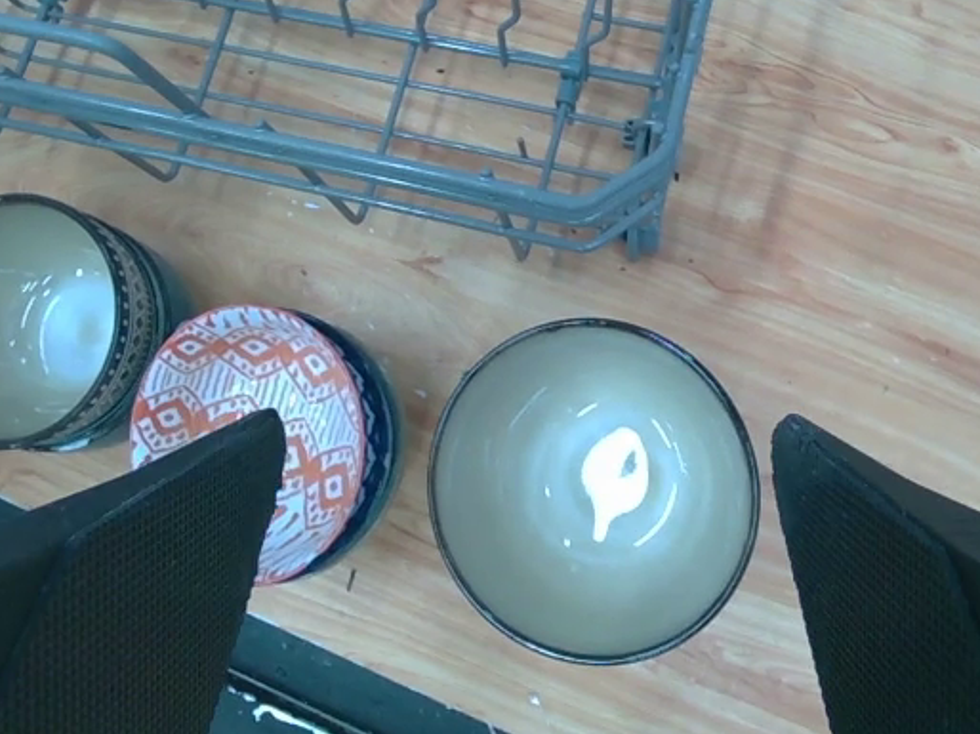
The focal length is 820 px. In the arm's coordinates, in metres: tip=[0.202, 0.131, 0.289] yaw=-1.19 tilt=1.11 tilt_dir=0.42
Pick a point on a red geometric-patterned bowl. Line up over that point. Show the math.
Red geometric-patterned bowl: at (246, 363)
Spot straight below the gripper: (579, 483)
Offset right in the picture ≈ -0.151 m
Offset up in the picture ≈ 0.053 m
Picture right, in the arm's axes = (cos(yaw), sin(yaw)) = (cos(-1.19), sin(-1.19)) = (0.372, -0.928)
Picture up, in the arm's axes = (-sin(yaw), cos(yaw)) = (0.928, 0.372)
Move = offset right · picture right + offset up · picture up = -0.151 · (0.372, -0.928) + 0.053 · (0.928, 0.372) = (-0.007, 0.160) m
Target = tip + move = (0.202, 0.131) + (-0.007, 0.160) = (0.195, 0.291) m
Distance to move = √((-0.007)² + 0.160²) = 0.160 m
Already lined up (within 0.02 m)? 0.160 ≥ 0.02, so no
